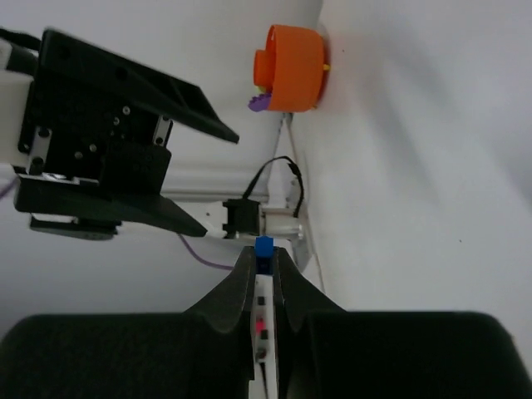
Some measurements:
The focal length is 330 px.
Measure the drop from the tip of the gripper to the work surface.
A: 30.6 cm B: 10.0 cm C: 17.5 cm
C
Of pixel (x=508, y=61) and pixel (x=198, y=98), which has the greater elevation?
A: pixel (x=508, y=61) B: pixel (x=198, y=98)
B
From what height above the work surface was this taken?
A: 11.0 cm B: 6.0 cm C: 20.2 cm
C
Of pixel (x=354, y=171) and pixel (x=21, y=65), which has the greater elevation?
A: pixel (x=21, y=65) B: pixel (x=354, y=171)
A
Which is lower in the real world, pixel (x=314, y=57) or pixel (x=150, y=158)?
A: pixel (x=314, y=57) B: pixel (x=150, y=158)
A
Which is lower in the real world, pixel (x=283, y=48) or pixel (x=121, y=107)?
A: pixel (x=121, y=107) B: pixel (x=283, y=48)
B
